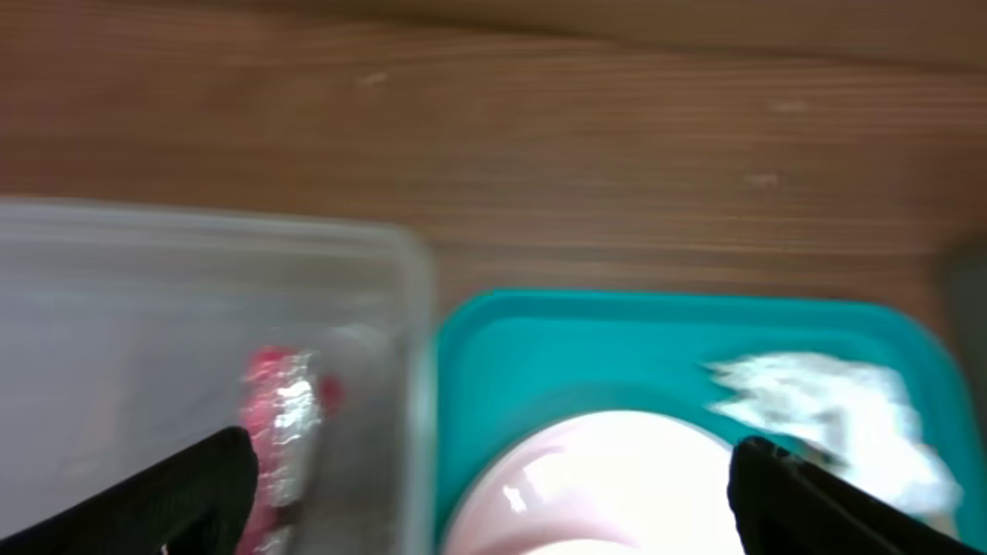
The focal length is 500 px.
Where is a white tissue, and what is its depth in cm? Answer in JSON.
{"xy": [824, 400], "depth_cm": 26.3}
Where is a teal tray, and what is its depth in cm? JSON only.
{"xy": [552, 355], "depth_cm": 28.3}
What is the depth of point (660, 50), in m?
0.351
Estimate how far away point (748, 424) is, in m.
0.277
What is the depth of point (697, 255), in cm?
30.9
